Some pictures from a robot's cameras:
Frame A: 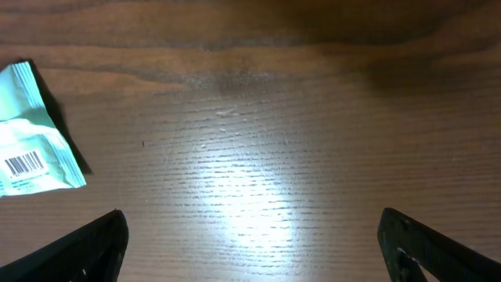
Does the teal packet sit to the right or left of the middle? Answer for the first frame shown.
Left.
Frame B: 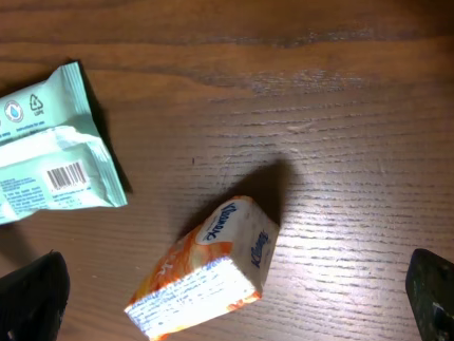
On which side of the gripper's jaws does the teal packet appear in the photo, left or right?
Left.
